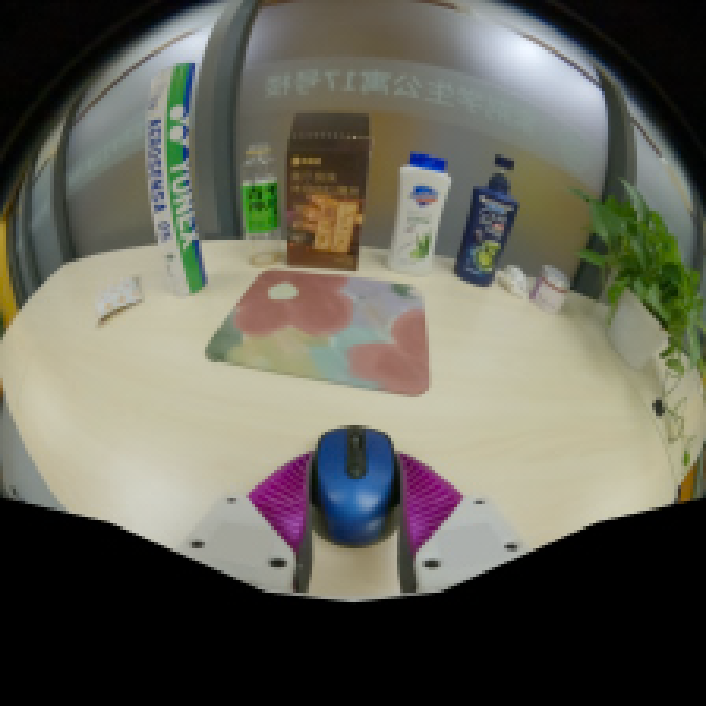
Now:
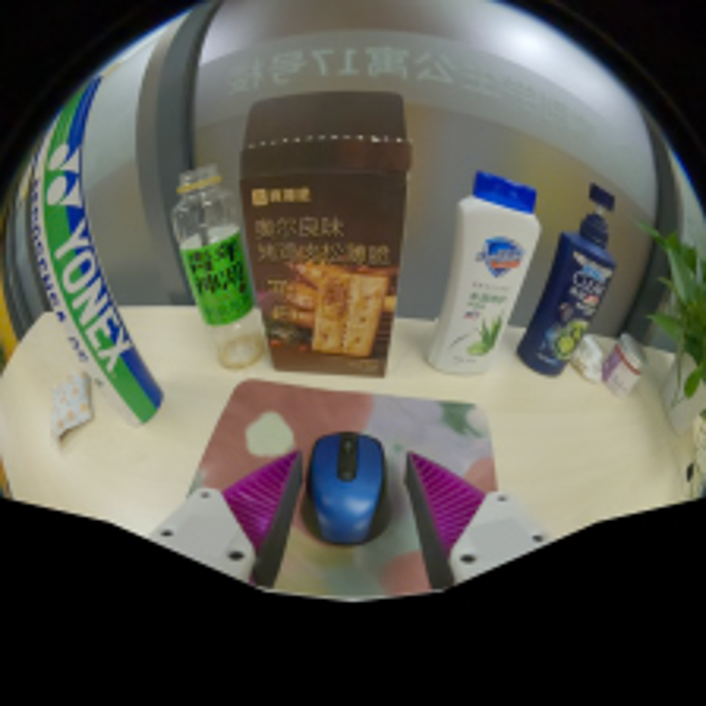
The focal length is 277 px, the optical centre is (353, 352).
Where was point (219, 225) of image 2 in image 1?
[265, 175]
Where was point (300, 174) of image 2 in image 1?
[317, 151]
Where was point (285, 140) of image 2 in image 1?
[311, 134]
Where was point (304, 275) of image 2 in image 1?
[314, 201]
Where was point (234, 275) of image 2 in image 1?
[272, 203]
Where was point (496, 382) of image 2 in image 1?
[433, 281]
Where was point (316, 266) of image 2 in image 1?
[321, 197]
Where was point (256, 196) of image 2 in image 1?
[294, 161]
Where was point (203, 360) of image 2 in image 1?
[237, 263]
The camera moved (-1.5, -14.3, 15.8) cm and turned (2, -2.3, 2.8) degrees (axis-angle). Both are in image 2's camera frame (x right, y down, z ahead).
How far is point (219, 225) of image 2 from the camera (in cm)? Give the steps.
Same point in image 1: (265, 175)
Lens distortion: too large to triangulate
Estimated depth ≈ 19.3 cm
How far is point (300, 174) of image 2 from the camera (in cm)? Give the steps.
Same point in image 1: (317, 151)
Lens distortion: too large to triangulate
Estimated depth ≈ 15.4 cm
